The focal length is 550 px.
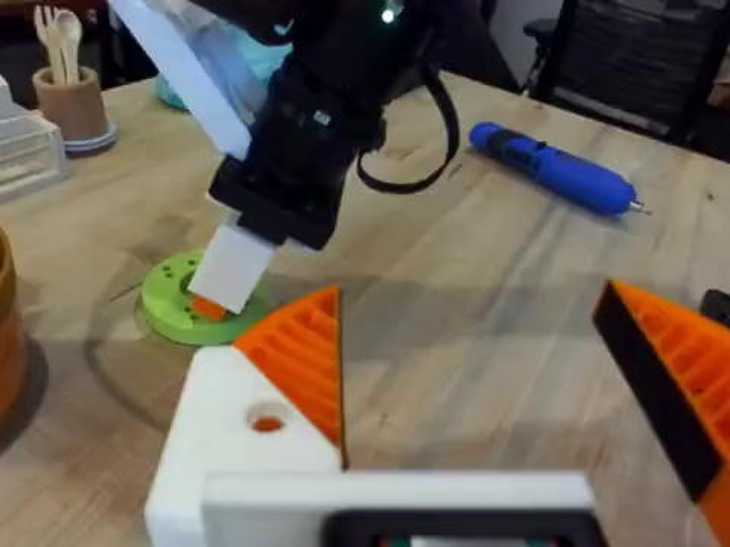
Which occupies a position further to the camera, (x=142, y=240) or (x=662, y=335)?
(x=142, y=240)

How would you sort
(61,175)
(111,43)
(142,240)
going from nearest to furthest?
(142,240)
(61,175)
(111,43)

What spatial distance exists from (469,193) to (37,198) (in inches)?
16.83

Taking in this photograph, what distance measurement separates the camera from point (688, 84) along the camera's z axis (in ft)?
5.080

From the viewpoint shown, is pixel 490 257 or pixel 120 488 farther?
pixel 490 257

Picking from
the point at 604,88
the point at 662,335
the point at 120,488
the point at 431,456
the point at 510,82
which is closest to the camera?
the point at 662,335

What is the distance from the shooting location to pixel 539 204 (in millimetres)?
622

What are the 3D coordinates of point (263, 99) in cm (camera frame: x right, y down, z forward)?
(-5.5, -9.5, 30.1)

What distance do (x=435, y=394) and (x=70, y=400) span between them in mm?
230

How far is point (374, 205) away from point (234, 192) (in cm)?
30.7

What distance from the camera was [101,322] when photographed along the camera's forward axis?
1.225ft

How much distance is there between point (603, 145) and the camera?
0.798m

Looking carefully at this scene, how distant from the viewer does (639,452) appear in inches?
14.52

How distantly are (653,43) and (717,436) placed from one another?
173.7cm

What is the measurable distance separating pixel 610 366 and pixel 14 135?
20.82 inches

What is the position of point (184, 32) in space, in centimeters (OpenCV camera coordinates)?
(-8.4, -11.2, 25.5)

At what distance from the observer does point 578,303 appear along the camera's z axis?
0.488 m

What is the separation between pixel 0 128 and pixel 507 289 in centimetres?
45.7

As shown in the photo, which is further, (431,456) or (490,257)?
(490,257)

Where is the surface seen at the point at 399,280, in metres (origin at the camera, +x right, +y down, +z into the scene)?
(0.029, 0.006, 0.471)

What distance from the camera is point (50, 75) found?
0.532 m

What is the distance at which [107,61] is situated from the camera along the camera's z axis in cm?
260.3

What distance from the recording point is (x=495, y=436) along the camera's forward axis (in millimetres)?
357
